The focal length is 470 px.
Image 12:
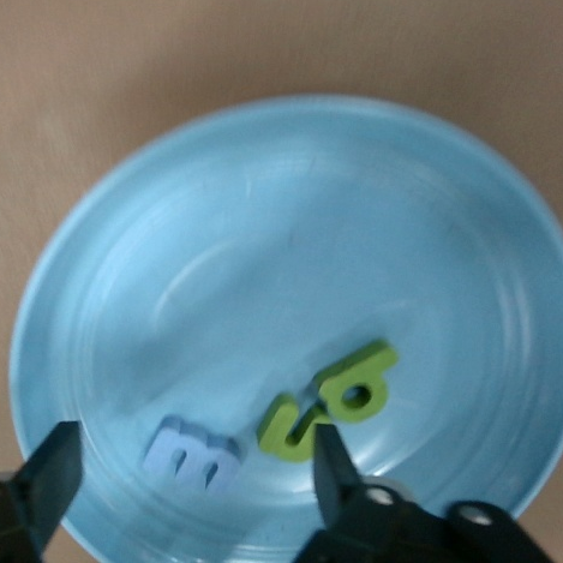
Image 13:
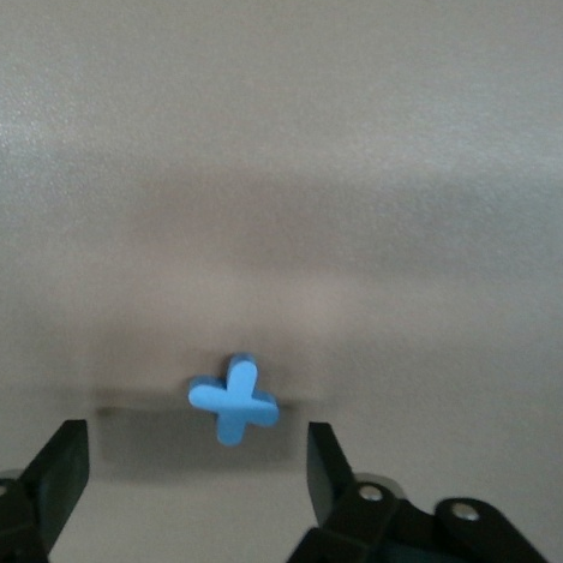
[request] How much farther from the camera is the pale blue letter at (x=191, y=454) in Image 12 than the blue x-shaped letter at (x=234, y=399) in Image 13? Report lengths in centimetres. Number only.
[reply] 3.7
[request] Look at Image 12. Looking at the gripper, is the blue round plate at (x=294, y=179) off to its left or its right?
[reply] right
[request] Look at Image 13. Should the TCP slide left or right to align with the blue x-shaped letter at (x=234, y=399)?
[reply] right
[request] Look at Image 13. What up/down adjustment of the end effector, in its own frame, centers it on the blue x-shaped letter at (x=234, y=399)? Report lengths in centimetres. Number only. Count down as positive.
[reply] -2.5
